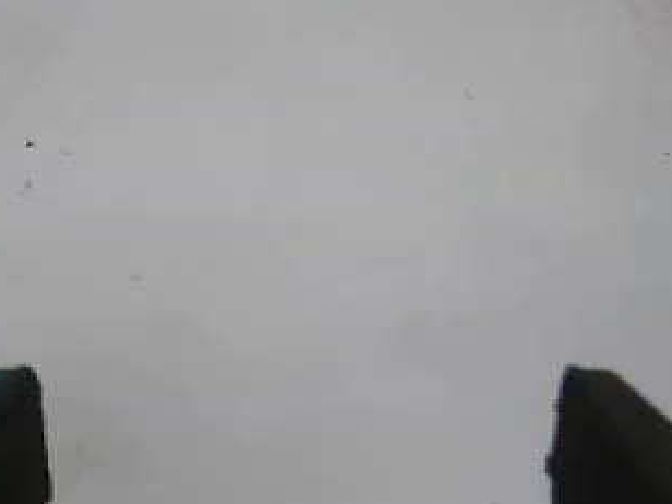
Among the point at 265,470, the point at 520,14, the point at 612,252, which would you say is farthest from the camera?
the point at 520,14

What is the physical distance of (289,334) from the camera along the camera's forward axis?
38.4 centimetres

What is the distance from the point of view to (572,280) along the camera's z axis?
1.304ft

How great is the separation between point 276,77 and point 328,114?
2.8cm

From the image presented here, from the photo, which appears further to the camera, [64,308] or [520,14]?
[520,14]

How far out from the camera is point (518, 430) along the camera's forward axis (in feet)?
1.206

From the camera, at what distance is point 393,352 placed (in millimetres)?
382

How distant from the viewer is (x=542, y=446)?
36.5 centimetres

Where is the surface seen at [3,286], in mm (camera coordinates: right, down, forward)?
(-116, 12, 392)

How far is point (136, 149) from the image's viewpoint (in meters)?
0.424

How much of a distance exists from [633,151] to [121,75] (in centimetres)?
20.1

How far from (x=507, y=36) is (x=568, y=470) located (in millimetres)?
360

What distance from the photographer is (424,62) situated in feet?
1.474

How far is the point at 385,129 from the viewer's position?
1.414 feet

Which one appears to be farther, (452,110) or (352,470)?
(452,110)

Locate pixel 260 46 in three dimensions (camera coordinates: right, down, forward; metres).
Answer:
(-0.030, -0.083, 0.452)

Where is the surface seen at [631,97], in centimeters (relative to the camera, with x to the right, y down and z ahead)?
(11.5, -6.1, 44.2)

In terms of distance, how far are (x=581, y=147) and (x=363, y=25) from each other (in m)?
0.102

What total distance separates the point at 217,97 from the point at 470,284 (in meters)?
0.125

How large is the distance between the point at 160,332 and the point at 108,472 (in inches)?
1.99

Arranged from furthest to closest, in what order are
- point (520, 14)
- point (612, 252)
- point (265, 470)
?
point (520, 14) → point (612, 252) → point (265, 470)

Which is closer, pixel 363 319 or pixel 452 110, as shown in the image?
pixel 363 319

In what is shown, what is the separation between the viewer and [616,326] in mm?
388
